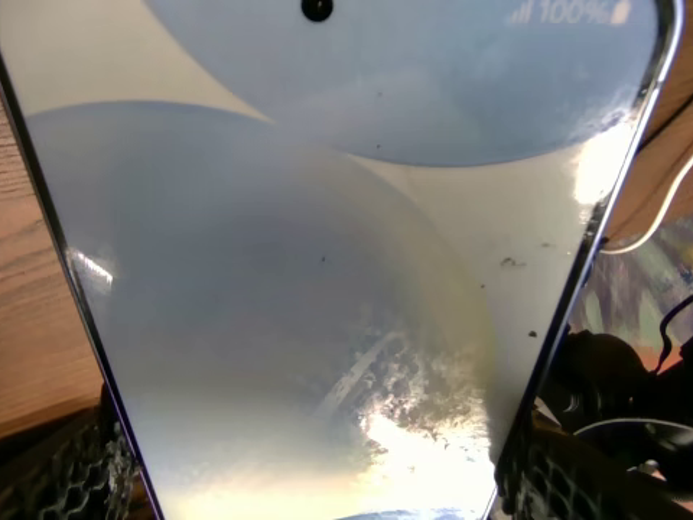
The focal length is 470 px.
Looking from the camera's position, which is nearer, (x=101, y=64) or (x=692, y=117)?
(x=101, y=64)

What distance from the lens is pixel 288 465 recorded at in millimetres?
89

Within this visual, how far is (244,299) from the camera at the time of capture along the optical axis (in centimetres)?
6.8

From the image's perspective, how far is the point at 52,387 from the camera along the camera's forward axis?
290 mm

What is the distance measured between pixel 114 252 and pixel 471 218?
1.89 inches

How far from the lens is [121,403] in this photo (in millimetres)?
78

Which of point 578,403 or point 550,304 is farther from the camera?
point 578,403

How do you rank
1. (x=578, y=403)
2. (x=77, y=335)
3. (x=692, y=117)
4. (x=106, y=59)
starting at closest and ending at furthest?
1. (x=106, y=59)
2. (x=77, y=335)
3. (x=578, y=403)
4. (x=692, y=117)

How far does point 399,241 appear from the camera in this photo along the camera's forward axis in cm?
6.4

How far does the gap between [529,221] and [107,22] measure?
0.055 metres

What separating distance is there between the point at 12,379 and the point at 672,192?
646 millimetres

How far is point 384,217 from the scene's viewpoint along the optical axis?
6.2 cm

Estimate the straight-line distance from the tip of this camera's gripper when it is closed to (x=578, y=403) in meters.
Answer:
0.382

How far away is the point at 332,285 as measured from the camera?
0.067m

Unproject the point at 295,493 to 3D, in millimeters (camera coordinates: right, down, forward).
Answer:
(-11, 48, 95)

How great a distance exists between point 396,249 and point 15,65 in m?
0.050

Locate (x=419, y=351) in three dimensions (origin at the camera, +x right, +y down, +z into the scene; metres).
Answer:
(0.011, 0.014, 0.074)

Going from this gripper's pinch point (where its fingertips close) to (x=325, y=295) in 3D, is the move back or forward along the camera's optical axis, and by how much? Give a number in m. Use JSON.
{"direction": "back", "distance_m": 0.027}

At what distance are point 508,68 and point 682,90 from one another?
428mm

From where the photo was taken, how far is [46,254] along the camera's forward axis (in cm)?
20.8

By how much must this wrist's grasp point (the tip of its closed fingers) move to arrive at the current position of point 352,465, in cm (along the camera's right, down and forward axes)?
(0.6, 0.6, -0.5)

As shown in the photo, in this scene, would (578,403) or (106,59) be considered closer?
(106,59)

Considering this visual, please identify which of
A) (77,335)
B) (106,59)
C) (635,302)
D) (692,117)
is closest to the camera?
(106,59)

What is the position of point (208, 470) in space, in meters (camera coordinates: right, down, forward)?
(-0.027, 0.041, 0.089)

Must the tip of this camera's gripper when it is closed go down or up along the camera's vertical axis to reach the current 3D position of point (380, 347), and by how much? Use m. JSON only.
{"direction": "up", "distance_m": 0.020}

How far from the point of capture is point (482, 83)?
5.3cm

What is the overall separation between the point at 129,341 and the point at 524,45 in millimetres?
67
